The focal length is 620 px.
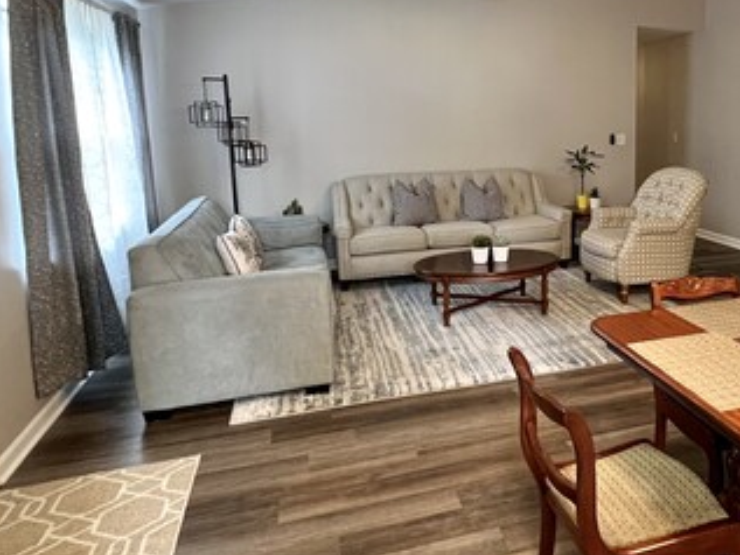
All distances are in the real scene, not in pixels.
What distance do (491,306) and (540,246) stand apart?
1.01 m

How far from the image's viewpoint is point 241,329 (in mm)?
3341

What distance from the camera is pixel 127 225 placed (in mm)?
4775

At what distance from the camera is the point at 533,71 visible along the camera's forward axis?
19.0 feet

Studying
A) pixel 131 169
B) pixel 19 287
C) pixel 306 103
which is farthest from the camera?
pixel 306 103

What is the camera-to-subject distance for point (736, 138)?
18.2 feet

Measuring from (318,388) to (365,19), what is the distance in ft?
12.1

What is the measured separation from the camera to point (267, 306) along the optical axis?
10.9ft

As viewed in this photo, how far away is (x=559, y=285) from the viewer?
4957 millimetres

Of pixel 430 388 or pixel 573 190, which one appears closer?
pixel 430 388

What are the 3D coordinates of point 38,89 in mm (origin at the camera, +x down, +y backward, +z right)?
(-944, -3358, -1544)

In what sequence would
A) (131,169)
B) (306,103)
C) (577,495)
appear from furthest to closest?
1. (306,103)
2. (131,169)
3. (577,495)

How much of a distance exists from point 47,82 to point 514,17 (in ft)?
13.2

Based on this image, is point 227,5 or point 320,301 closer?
point 320,301

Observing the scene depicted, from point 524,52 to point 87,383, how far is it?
14.7ft

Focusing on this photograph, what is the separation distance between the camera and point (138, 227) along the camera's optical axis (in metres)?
5.07

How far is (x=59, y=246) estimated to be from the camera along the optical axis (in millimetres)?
3567

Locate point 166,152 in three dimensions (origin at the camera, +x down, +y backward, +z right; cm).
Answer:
(-118, -607, -174)

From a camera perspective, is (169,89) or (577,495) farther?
(169,89)

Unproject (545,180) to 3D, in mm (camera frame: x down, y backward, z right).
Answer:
(-1004, -6054, 1831)

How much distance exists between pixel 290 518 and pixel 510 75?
468 centimetres

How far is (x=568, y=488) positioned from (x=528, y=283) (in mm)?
3814

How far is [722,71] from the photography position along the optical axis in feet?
18.5
